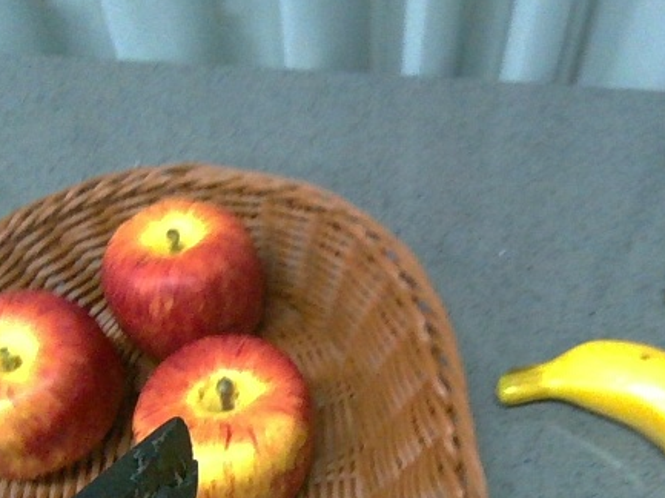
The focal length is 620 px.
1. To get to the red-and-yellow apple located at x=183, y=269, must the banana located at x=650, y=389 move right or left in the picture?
left
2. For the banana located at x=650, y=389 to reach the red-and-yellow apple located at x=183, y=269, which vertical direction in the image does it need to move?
up
